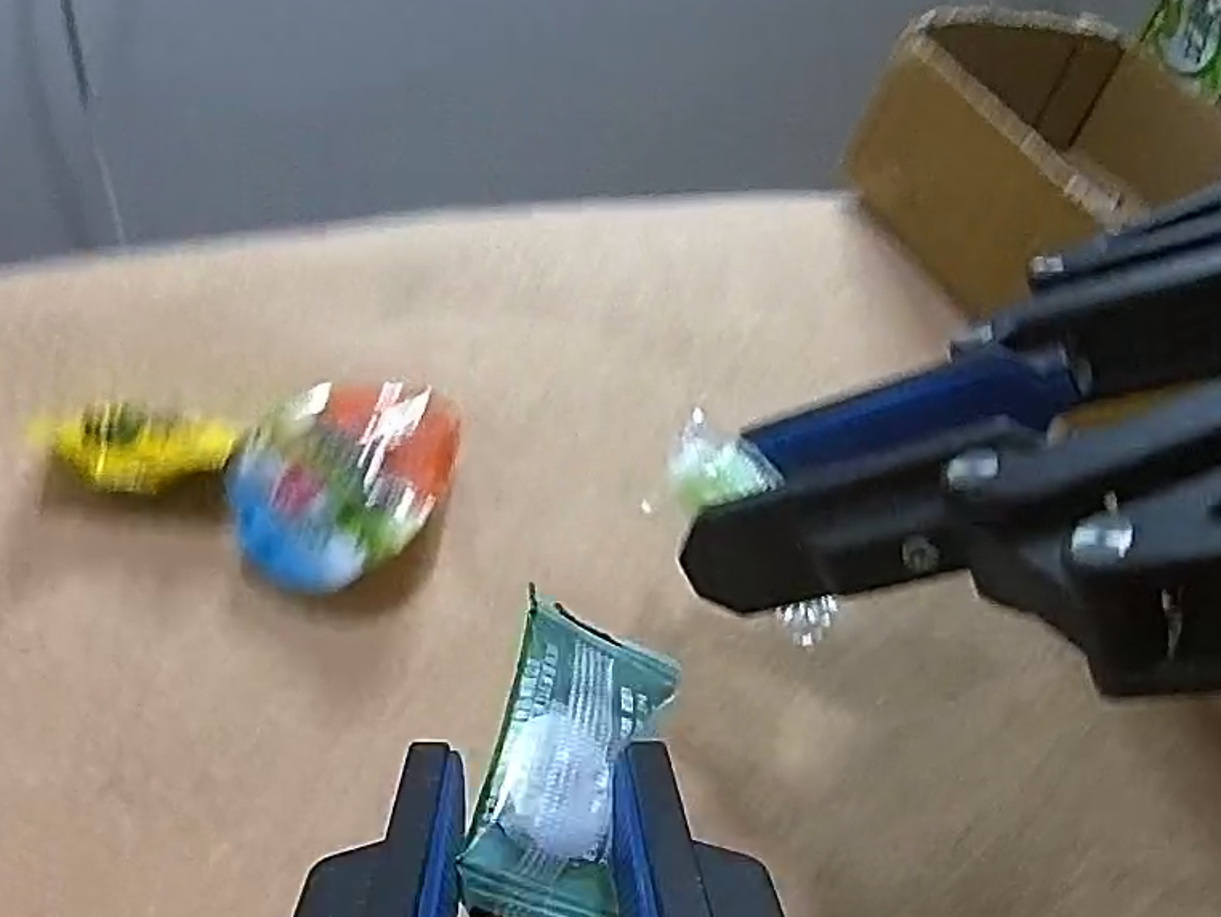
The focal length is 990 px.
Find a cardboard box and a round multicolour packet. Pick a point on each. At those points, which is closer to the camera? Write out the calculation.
Cardboard box: at (1005, 137), depth ~ 23.3 cm
Round multicolour packet: at (337, 476), depth ~ 18.4 cm
Comparison: 18.4 < 23.3
Closer to the camera: round multicolour packet
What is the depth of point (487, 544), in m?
0.203
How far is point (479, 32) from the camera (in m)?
0.628
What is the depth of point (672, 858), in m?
0.092
